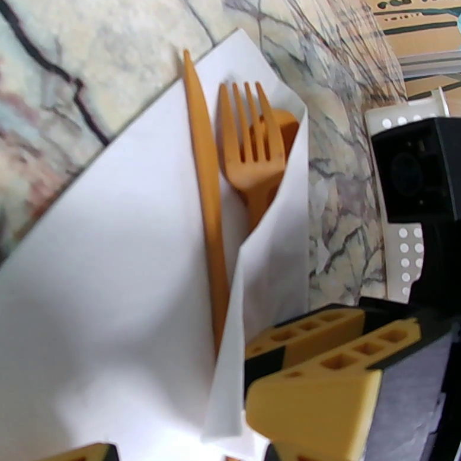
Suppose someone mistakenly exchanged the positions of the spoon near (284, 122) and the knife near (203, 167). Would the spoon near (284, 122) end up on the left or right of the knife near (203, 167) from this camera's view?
Left.

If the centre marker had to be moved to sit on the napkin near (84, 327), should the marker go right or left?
Left.

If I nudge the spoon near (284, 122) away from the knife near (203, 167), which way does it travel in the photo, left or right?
Right.

